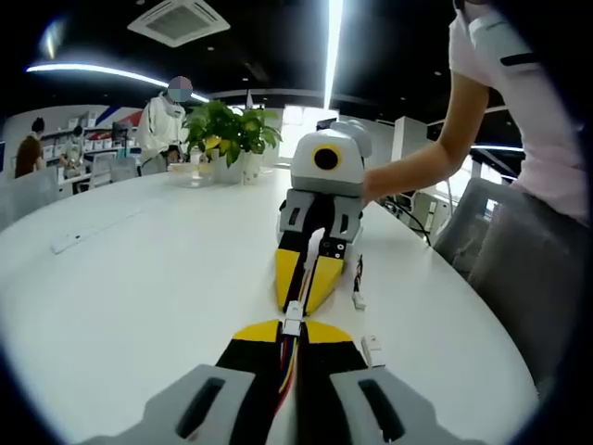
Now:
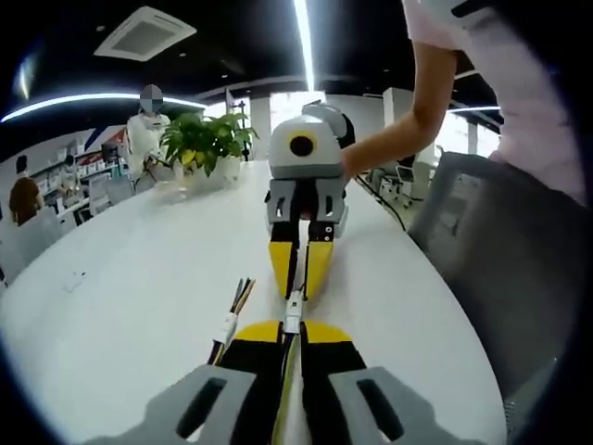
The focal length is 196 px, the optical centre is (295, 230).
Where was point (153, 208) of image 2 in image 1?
[163, 189]
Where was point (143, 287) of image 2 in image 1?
[156, 263]
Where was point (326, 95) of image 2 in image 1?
[340, 115]
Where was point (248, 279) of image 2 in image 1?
hidden
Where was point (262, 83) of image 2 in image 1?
[280, 93]
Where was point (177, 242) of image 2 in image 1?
[197, 223]
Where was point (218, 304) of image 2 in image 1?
[265, 292]
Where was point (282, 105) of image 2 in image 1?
[295, 118]
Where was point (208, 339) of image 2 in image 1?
hidden
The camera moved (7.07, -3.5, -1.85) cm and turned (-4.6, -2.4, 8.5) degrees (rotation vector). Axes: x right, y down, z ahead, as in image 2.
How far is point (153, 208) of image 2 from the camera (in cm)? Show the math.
Same point in image 1: (163, 189)
Lens distortion: too large to triangulate
Depth by eye ≈ 56.2 cm
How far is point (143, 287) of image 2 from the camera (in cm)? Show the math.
Same point in image 1: (156, 263)
Lens distortion: too large to triangulate
Depth by eye ≈ 19.8 cm
